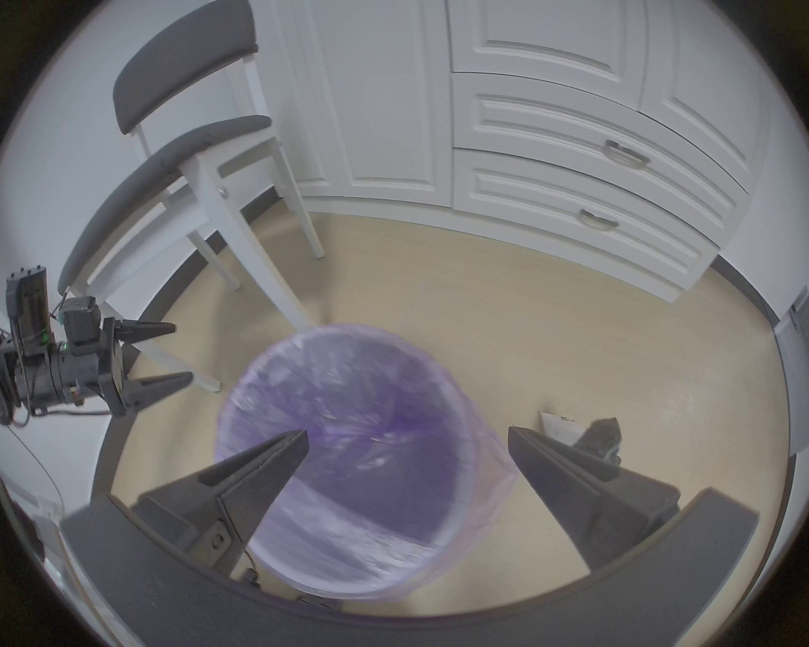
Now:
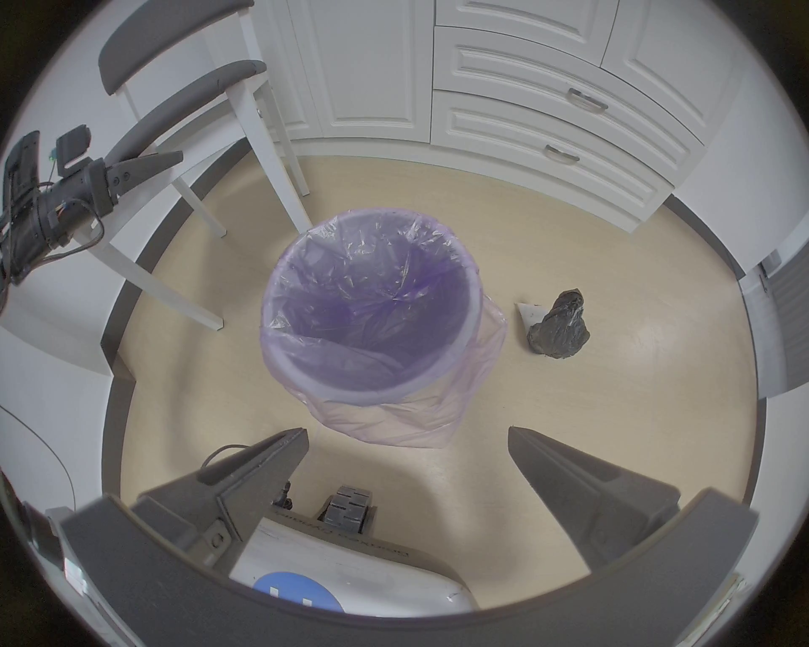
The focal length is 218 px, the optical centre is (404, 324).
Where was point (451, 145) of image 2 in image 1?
[475, 210]
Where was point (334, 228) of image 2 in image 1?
[300, 348]
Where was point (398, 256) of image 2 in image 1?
[378, 391]
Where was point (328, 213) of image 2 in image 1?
[338, 282]
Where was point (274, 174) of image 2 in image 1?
[248, 262]
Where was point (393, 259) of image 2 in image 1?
[372, 393]
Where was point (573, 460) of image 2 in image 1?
on the gripper
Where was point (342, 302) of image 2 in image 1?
[317, 422]
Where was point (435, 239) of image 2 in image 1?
[424, 384]
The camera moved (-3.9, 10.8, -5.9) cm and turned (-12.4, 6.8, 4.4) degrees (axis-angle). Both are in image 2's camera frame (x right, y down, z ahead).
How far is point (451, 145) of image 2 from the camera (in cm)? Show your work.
Match in image 1: (475, 210)
Lens distortion: too large to triangulate
Depth ≈ 56.6 cm
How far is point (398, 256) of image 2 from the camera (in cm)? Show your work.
Match in image 1: (378, 391)
Lens distortion: small
Without the rotation = (378, 391) rotated by (12.4, -6.8, -4.4) degrees = (356, 345)
Parallax in y = 345 − 256 = 89 px
Pixels from centre = 345 − 324 = 21 px
Depth = (focal length × move down − pixels from centre × move ahead) ÷ parallax = (218 × 10.8 − 21 × (-5.9)) ÷ 89 = (2354.4 − (-123.9)) ÷ 89 = 2478.3 ÷ 89 = 27.8 cm
